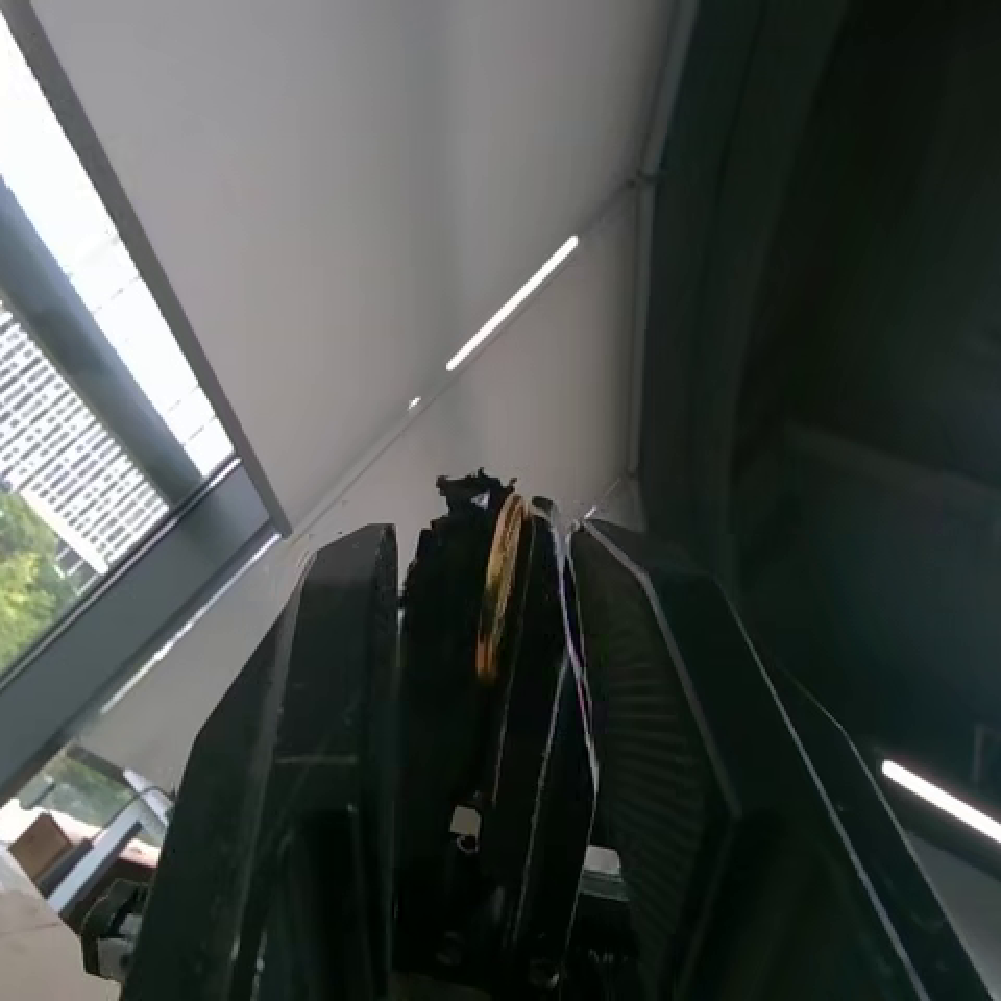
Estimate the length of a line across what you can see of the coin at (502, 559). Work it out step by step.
Actual size ≈ 2.5 cm
Opposite edges: (480, 677), (516, 493)
Apparent size = √((516 − 480)² + (677 − 493)²) = 187 px
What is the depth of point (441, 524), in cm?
10.7
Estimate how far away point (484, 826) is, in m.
0.098
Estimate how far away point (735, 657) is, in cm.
6.9
